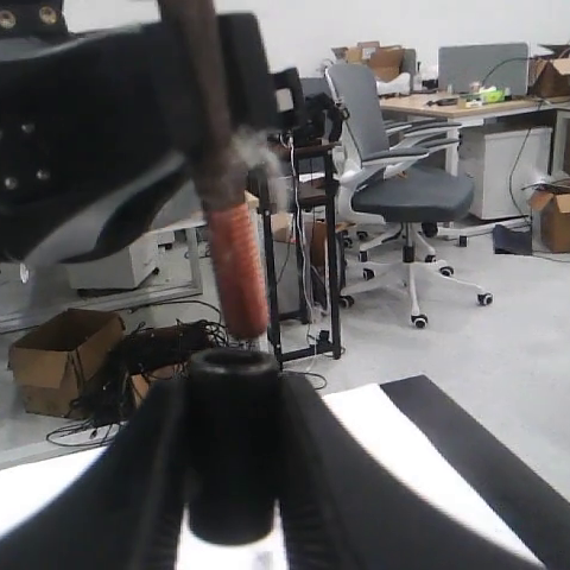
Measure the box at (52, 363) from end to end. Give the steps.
Real span ≈ 42.9 cm
Edges: (25, 408), (85, 310)
Span in the image = √((85 - 25)² + (408 - 310)²) = 115 px
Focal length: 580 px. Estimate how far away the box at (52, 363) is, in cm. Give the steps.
Distance from the camera = focal length · real span / span in the image = 580 · 42.9 / 115 = 216.4 cm
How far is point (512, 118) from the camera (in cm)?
342.5
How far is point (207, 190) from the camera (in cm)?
11.4
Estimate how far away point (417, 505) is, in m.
0.073
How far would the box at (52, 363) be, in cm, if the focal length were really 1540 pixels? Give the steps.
Distance from the camera = focal length · real span / span in the image = 1540 · 42.9 / 115 = 574.5 cm
